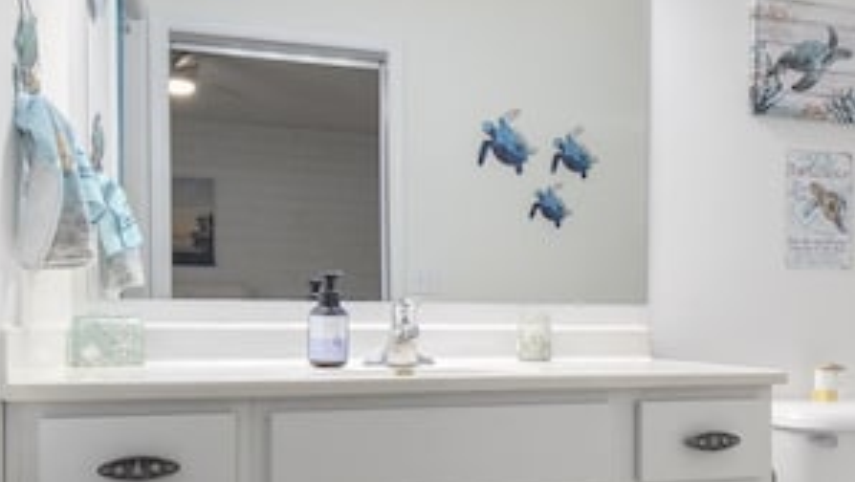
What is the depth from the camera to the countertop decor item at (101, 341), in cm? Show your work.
Edges: (66, 341), (146, 341)
Physical size parallel to the image plane: about 14.0 cm
Apparent size = 146 - 66 = 80 px
Focal length: about 900 px
Depth = focal length * physical size / apparent size = 900 * 14.0 / 80 = 157.5 cm
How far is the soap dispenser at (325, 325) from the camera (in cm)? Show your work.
Edges: (328, 271), (327, 368)
Physical size parallel to the image plane: about 17.8 cm
Apparent size = sqrt((328 - 327)^2 + (368 - 271)^2) = 97 px
Depth = focal length * physical size / apparent size = 900 * 17.8 / 97 = 165.2 cm
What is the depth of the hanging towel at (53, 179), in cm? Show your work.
Edges: (39, 91), (39, 268)
Physical size parallel to the image plane: about 25.0 cm
Apparent size = 268 - 91 = 177 px
Depth = focal length * physical size / apparent size = 900 * 25.0 / 177 = 127.1 cm
